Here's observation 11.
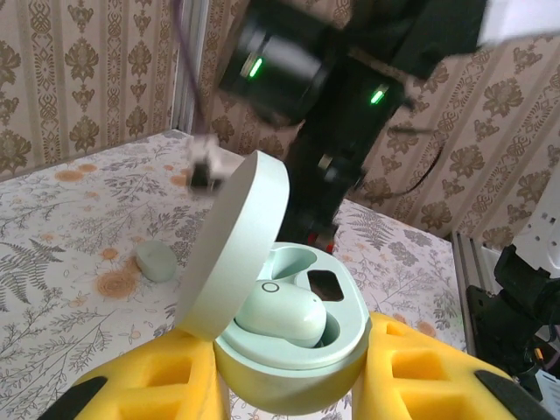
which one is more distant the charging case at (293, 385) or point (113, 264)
Point (113, 264) sits farther back.
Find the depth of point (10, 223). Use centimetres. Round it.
About 44 centimeters.
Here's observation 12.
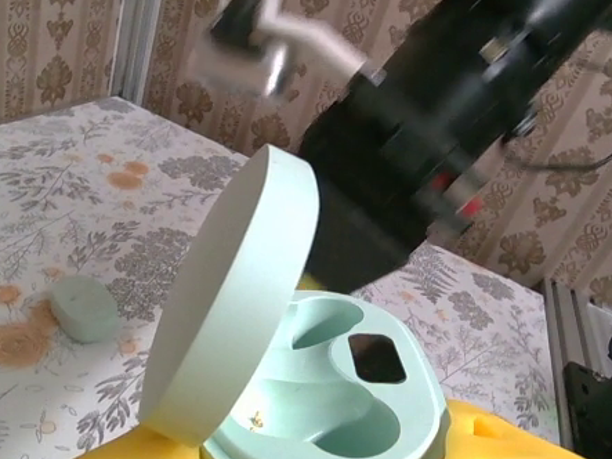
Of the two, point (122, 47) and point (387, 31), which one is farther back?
Point (122, 47) is further away.
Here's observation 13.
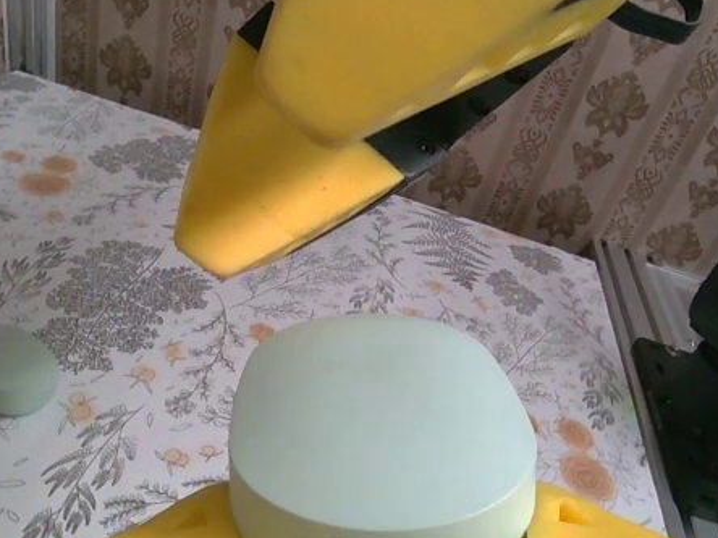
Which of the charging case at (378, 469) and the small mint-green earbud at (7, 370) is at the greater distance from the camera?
My answer is the small mint-green earbud.
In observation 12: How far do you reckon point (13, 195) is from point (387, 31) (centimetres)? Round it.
Just about 51 centimeters.
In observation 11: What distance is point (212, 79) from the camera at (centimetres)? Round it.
Its depth is about 84 centimeters.
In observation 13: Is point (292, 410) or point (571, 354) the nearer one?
Point (292, 410) is in front.
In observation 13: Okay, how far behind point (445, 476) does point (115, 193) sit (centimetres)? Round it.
by 50 centimeters
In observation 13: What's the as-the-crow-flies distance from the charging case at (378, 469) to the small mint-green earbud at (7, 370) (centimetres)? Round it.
I'd say 34 centimeters.
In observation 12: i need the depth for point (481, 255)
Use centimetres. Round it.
Somewhere near 81 centimeters.
